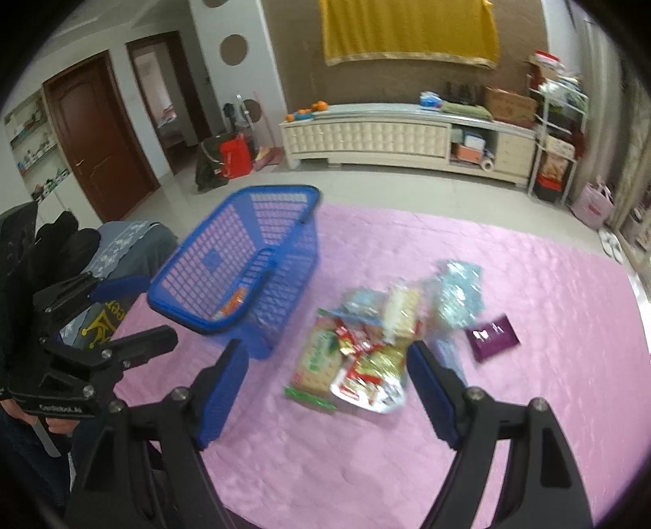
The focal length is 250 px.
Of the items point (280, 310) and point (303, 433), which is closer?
point (303, 433)

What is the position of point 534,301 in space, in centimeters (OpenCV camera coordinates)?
(33.7, 3.9, 29.8)

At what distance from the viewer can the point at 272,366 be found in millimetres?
320

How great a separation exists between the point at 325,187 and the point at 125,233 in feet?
3.582

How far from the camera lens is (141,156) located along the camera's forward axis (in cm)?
189.9

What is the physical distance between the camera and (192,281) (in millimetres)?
345

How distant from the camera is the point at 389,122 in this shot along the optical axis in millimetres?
1189

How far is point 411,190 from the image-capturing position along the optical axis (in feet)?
4.094

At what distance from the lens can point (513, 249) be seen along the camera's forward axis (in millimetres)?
370

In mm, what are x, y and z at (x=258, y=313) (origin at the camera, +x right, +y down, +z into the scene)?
(-76, 40, 271)

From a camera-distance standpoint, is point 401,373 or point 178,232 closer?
point 401,373

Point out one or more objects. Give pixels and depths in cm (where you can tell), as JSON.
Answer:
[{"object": "pink mat", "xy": [559, 366]}, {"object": "purple packet", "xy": [494, 337], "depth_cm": 27.5}, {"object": "green-and-cream cracker pack", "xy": [319, 362], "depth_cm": 30.1}, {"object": "cream TV cabinet", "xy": [407, 134], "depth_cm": 121.4}, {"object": "blue plastic basket", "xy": [260, 244], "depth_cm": 45.4}]

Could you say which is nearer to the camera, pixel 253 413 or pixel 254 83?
pixel 253 413

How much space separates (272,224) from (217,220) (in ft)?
0.313

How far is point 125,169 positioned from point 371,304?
2920 mm

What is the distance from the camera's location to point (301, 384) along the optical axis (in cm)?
28.7

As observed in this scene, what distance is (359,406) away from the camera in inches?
10.50

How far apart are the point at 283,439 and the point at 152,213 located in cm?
235.3
